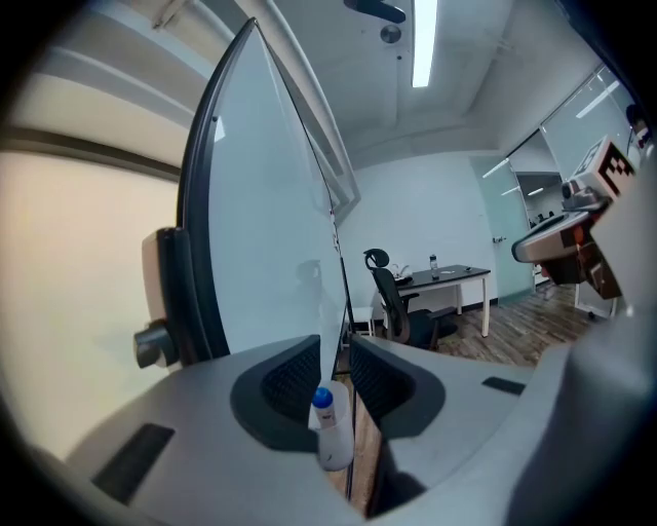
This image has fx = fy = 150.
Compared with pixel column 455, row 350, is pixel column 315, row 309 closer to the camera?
Yes
